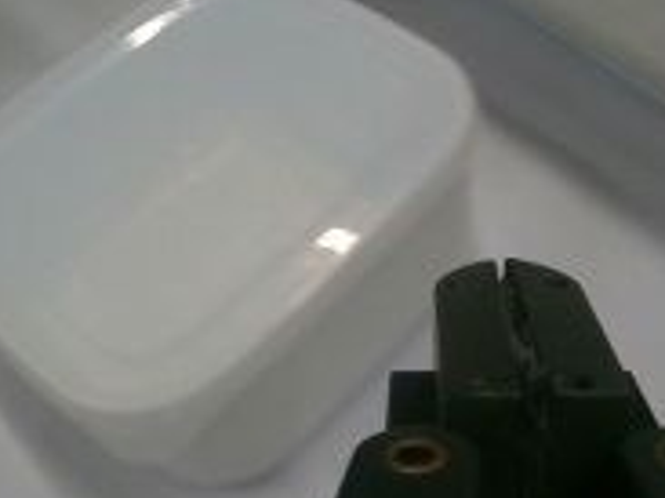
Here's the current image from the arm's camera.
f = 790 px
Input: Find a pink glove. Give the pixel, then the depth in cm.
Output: There isn't a pink glove in this view.
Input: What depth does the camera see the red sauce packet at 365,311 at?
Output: I don't see the red sauce packet anywhere in the frame.
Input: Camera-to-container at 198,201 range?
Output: 19.3 cm
